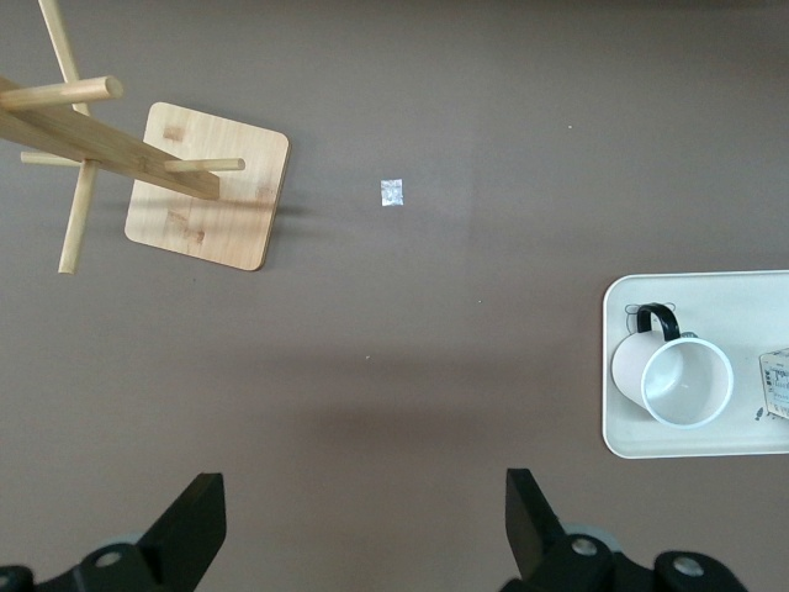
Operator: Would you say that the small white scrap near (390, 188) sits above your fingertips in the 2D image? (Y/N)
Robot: Y.
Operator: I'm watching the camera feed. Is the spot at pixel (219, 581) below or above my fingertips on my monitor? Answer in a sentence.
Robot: The spot at pixel (219, 581) appears below the fingertips in the frame.
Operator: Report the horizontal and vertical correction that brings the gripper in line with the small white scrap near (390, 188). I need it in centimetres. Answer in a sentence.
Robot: Move 0.0cm to the right and 15.8cm up to align with the small white scrap near (390, 188).
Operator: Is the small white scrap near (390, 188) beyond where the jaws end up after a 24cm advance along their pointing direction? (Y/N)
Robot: Y.
